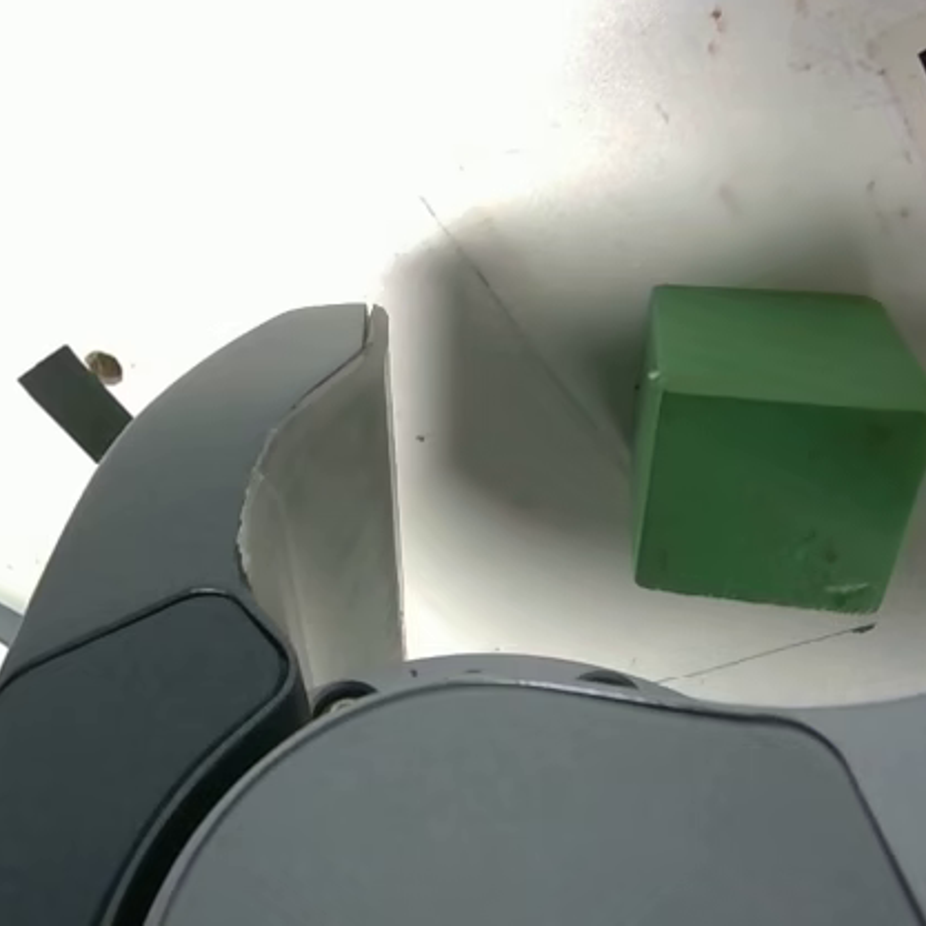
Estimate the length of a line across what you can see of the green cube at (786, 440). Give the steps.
Physical span ≈ 5.5 cm
Edges: (769, 602), (802, 291)
Span in pixels = √((802 − 769)² + (602 − 291)²) = 313 px
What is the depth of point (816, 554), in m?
0.138
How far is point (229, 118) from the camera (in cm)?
16.5
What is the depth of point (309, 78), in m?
0.158
